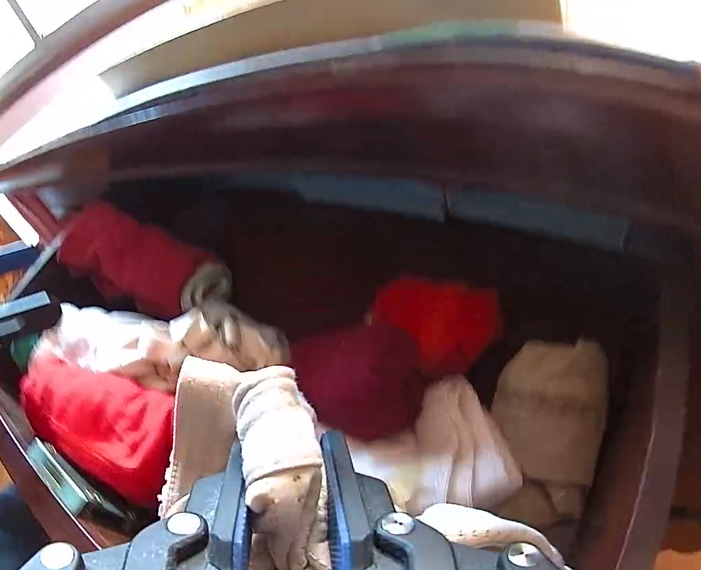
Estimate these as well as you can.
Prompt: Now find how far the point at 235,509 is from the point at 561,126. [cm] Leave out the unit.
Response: 15

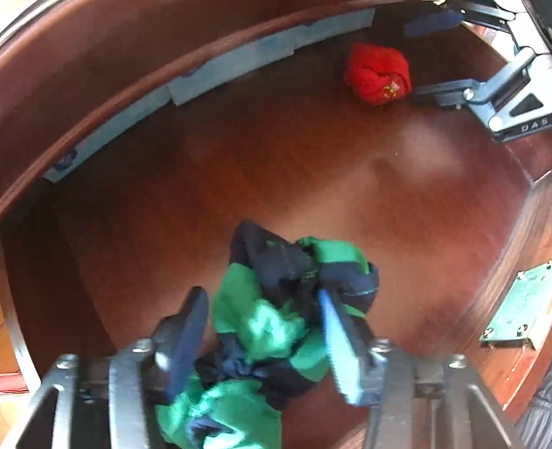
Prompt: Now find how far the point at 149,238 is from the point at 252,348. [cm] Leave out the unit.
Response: 13

